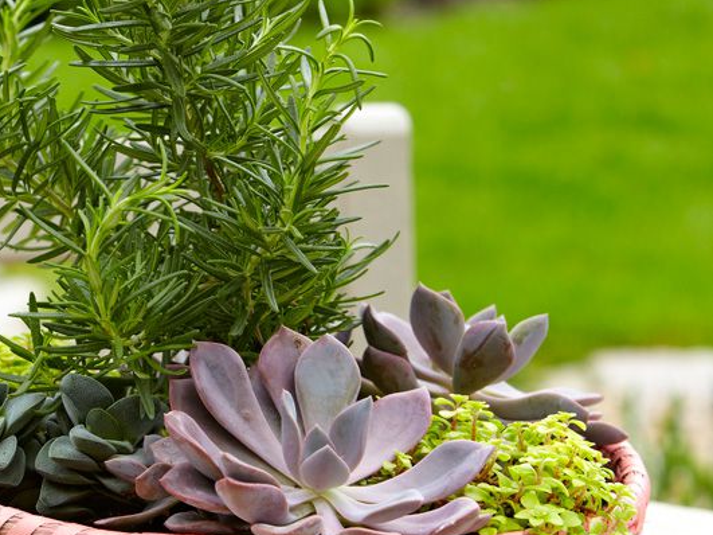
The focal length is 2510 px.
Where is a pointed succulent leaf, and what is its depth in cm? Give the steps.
Position in the image: (232, 398)
Edge pixels: (198, 344), (275, 465)
Span in pixels = √((275 - 198)² + (465 - 344)²) = 143 px
True span ≈ 6.6 cm
Distance from the camera = focal length · true span / span in pixels = 2510 · 6.6 / 143 = 115.8 cm
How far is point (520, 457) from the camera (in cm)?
117.7
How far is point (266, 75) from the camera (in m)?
1.19
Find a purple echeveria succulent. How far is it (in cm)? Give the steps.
Position in the image: (306, 455)
Edge pixels: (167, 417), (478, 508)
Span in pixels = √((478 - 167)² + (508 - 417)²) = 324 px
True span ≈ 14.6 cm
Distance from the camera = focal length · true span / span in pixels = 2510 · 14.6 / 324 = 113.1 cm
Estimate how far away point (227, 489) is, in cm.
108.8
